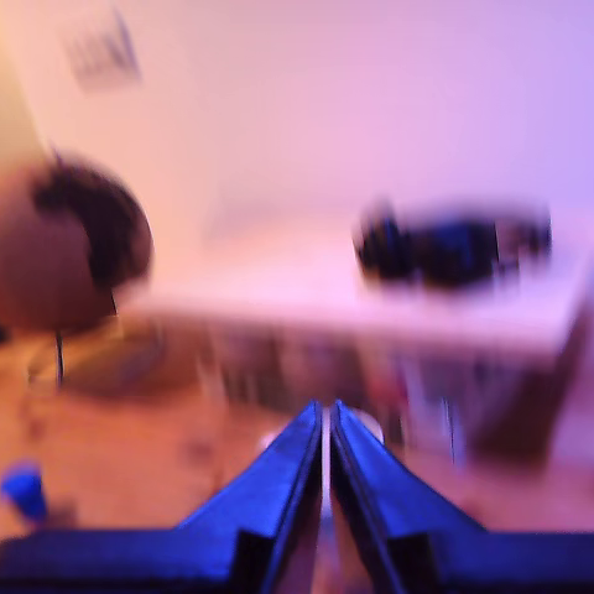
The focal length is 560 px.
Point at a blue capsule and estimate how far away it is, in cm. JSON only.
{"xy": [24, 491], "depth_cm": 49.6}
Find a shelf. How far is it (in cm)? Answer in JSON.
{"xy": [396, 298], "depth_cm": 48.6}
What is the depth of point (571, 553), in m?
0.05
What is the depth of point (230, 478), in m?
0.52
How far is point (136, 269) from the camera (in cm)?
76.1
